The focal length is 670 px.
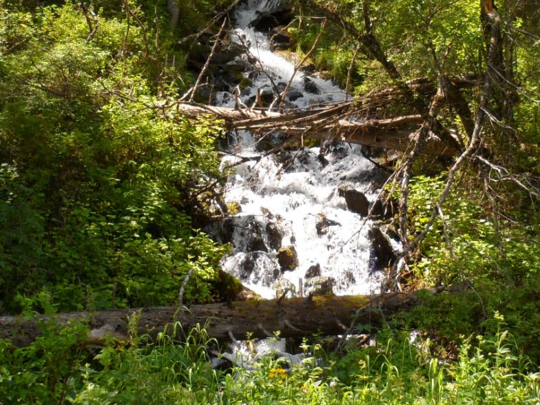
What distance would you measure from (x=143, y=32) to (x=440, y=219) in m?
6.72

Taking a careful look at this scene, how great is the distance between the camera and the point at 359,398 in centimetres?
466

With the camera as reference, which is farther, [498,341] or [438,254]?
[438,254]

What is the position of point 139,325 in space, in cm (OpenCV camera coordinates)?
(-120, 113, 647)

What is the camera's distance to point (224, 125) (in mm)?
10510

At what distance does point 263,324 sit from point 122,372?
2.35m

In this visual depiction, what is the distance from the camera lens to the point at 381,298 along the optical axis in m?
7.13

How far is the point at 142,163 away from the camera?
401 inches

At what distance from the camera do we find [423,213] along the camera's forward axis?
909cm

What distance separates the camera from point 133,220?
8.98m

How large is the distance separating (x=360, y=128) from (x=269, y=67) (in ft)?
29.3

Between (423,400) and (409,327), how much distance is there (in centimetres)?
227

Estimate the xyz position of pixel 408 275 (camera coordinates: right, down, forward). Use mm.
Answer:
(1839, 953, 8813)

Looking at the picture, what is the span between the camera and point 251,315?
691cm

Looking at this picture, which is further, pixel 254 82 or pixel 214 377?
pixel 254 82

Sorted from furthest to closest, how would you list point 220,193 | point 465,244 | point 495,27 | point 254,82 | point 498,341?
point 254,82 → point 220,193 → point 495,27 → point 465,244 → point 498,341

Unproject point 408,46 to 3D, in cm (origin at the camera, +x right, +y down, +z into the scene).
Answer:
(211, -237, 995)

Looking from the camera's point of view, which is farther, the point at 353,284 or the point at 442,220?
the point at 353,284

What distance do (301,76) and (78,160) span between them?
870 centimetres

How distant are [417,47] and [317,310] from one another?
4.66 metres

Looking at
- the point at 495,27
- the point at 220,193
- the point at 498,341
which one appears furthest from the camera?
the point at 220,193

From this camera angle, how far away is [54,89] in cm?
1060

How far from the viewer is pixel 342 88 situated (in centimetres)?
1638
